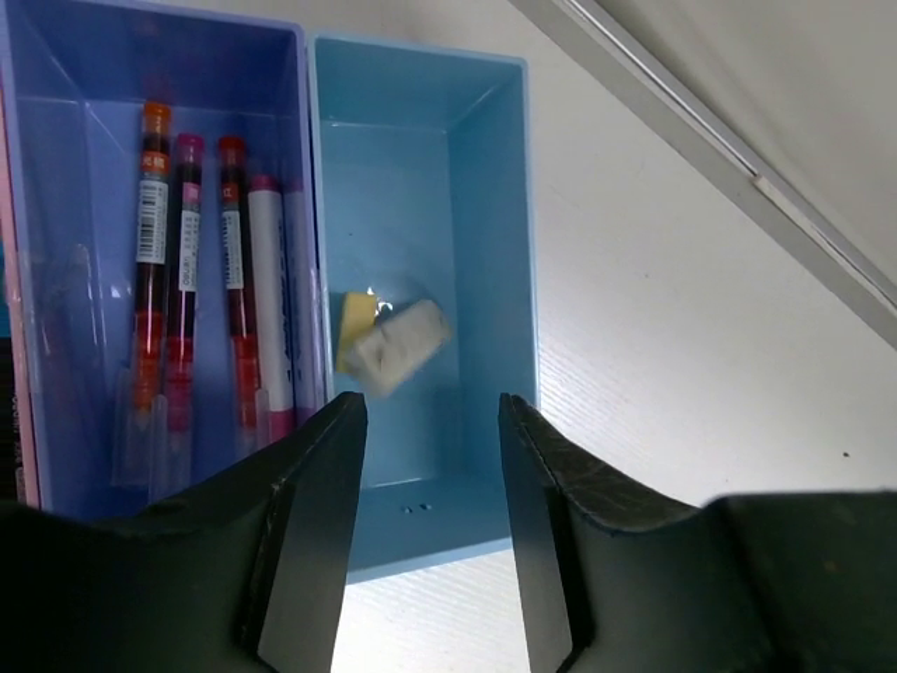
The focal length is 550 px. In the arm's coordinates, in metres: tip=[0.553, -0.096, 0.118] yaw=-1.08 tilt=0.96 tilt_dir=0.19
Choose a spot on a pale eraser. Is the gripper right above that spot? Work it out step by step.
Pale eraser: pixel (397, 347)
Going straight down, the gripper lands at: (360, 385)
Gap right in the picture ≈ 0.015 m
Gap up in the picture ≈ 0.016 m
Picture right, in the arm's axes = (cos(yaw), sin(yaw)) = (cos(-1.08), sin(-1.08)) = (0.471, -0.882)
Picture up, in the arm's axes = (-sin(yaw), cos(yaw)) = (0.882, 0.471)
Move = gap right * picture right + gap up * picture up = 0.015 * (0.471, -0.882) + 0.016 * (0.882, 0.471) = (0.021, -0.006) m
Goal = tip + move = (0.553, -0.096) + (0.021, -0.006) = (0.574, -0.102) m
Distance to move = sqrt(0.021^2 + (-0.006)^2) = 0.022 m
Lined up (within 0.02 m)? 0.022 >= 0.02, so no
